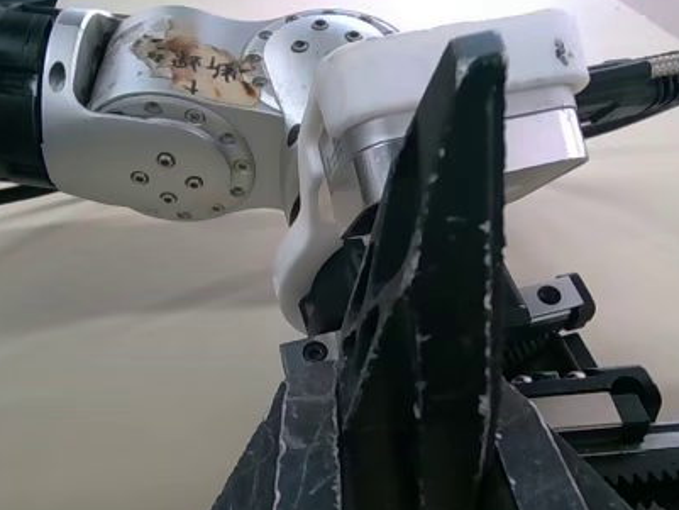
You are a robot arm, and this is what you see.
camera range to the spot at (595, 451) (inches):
4.3
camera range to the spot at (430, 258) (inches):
2.4
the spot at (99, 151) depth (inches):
8.5
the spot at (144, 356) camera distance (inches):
8.5
